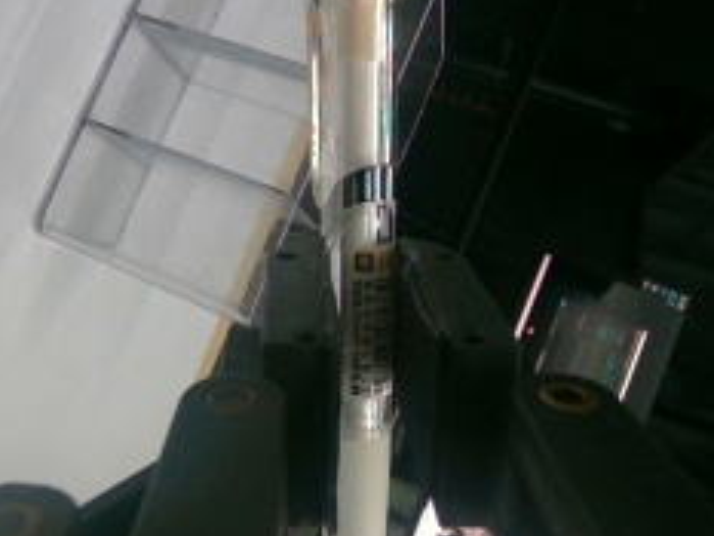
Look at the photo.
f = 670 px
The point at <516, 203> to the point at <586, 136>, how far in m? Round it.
~0.4 metres
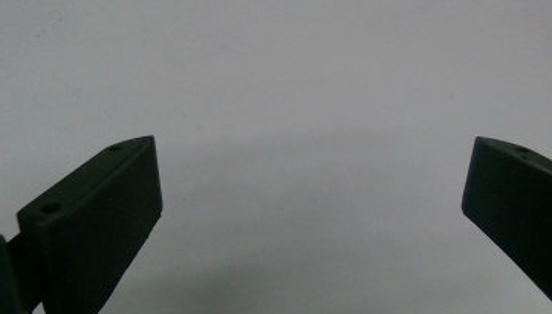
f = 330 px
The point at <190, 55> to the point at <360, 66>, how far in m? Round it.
~0.1 metres
